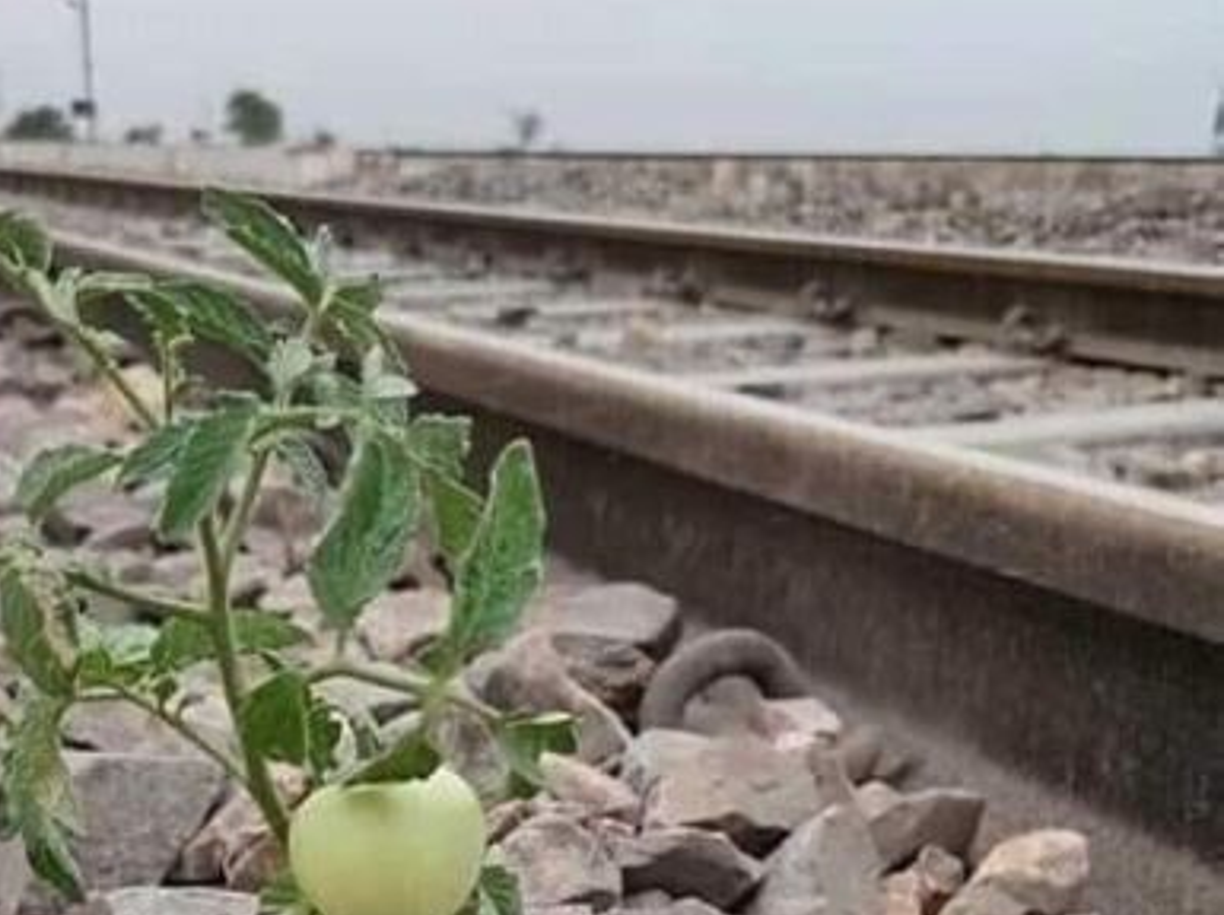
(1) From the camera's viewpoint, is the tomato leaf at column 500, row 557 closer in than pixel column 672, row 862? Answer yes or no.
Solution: yes
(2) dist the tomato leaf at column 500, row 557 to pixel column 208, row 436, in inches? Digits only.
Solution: 2.7
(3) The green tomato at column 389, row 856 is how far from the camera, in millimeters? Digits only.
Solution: 740
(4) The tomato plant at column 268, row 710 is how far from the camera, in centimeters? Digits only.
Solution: 77.6
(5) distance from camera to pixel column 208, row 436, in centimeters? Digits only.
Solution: 72.1
